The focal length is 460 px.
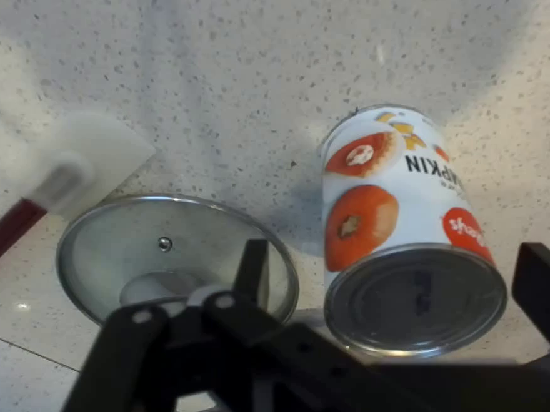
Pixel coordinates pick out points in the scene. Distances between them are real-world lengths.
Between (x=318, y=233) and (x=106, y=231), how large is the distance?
14.5 cm

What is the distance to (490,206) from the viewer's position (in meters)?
0.292

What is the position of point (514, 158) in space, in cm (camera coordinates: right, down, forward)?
(14.4, -2.8, 26.6)

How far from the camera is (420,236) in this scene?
0.165m

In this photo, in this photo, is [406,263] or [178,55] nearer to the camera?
[406,263]

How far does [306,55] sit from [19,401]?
0.480m

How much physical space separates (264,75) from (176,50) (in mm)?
46

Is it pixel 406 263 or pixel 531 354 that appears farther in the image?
pixel 531 354

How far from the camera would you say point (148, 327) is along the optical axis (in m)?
0.104

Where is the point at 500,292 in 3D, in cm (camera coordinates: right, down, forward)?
(8.7, 3.3, 17.2)

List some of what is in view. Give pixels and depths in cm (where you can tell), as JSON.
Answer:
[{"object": "can", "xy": [410, 210], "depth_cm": 17.8}, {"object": "glass pot lid", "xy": [169, 253]}]

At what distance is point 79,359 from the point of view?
439mm

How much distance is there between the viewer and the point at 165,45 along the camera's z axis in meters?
0.239

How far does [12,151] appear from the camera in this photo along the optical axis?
0.286m

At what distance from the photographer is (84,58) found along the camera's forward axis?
0.246 m

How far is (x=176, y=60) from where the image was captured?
243 mm

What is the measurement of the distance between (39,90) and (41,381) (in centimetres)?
33.4

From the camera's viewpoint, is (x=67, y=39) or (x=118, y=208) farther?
(x=118, y=208)
